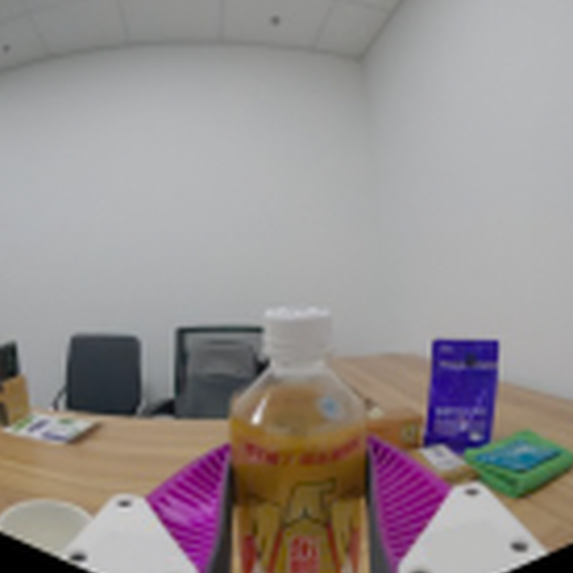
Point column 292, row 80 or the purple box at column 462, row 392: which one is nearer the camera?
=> That's the purple box at column 462, row 392.
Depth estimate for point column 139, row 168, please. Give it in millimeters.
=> It's 1714 millimeters away.
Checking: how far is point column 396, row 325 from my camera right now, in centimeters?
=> Somewhere near 174.3 centimeters.
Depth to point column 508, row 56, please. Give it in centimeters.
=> Depth: 81.3 centimeters.
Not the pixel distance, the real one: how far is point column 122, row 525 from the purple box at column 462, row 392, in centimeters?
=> Close to 57.3 centimeters.
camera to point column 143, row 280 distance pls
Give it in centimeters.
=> Its depth is about 170.1 centimeters.
